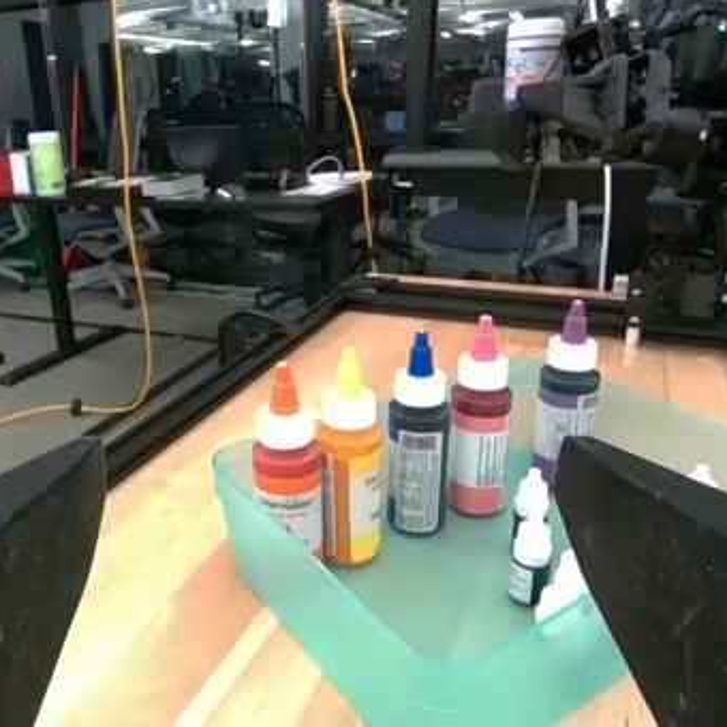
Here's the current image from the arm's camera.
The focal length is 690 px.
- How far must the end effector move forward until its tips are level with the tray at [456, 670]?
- That'd be 8.7 centimeters.
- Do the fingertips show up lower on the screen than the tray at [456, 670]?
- No.
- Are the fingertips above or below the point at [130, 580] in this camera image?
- The fingertips appear above the point at [130, 580] in the camera image.
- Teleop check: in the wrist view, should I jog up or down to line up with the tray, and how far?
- It's 12.7 centimeters down.
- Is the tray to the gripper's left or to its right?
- The tray? right.
